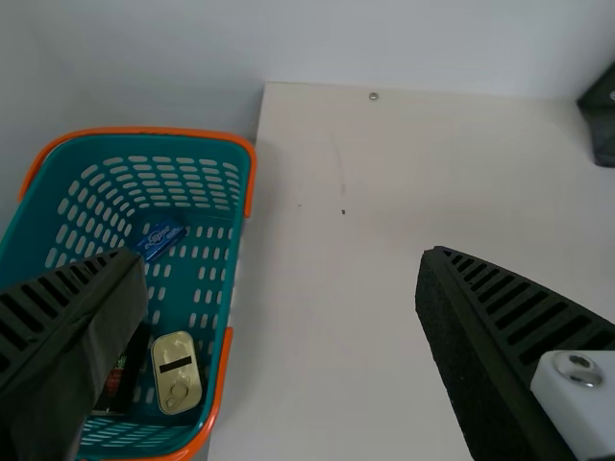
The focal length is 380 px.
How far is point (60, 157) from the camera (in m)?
0.463
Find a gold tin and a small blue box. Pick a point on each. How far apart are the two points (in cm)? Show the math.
Gold tin: at (178, 374), depth: about 48.8 cm
Small blue box: at (159, 238), depth: about 60.2 cm
Offset across the image: about 18.6 cm
Depth offset = 60.2 - 48.8 = 11.4 cm
Straight-line distance = sqrt(offset across the image^2 + depth offset^2) = sqrt(18.6^2 + 11.4^2) = 21.8 cm
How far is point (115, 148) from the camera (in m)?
0.506
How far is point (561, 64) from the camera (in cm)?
52.8
